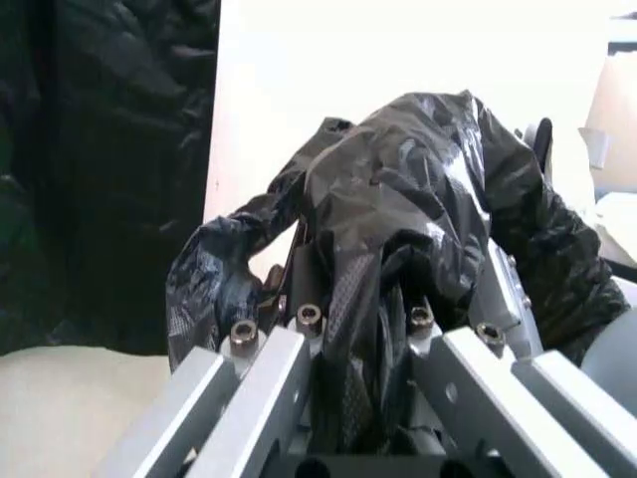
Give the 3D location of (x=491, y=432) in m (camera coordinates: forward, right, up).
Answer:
(0.067, 0.037, -0.030)

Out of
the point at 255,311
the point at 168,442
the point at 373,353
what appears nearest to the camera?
the point at 168,442

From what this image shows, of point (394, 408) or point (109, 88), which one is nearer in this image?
point (394, 408)

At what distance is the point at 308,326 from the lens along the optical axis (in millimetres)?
93

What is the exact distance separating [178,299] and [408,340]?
8.4 cm

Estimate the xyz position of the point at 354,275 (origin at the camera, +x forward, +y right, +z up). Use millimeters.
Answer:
(94, 11, -7)

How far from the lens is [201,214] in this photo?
14.72 inches

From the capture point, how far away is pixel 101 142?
307mm

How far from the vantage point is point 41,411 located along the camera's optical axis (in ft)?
1.183

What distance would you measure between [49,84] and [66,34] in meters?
0.035

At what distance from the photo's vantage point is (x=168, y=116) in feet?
1.087

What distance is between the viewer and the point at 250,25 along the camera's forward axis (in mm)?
431

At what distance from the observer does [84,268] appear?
335 millimetres

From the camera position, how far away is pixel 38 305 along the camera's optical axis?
1.056ft

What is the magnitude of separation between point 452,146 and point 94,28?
0.316m

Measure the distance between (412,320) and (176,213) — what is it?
32.4cm

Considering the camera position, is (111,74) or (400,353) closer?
(400,353)

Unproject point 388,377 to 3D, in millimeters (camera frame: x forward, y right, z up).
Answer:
(89, 20, -28)

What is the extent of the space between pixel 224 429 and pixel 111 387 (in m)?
0.443

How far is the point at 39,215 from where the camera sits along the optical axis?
30.6 cm

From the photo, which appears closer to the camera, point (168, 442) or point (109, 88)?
point (168, 442)

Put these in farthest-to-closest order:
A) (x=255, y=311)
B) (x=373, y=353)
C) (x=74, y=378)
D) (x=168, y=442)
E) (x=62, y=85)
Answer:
(x=74, y=378) > (x=62, y=85) > (x=255, y=311) > (x=373, y=353) > (x=168, y=442)

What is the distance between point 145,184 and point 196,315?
0.263 meters
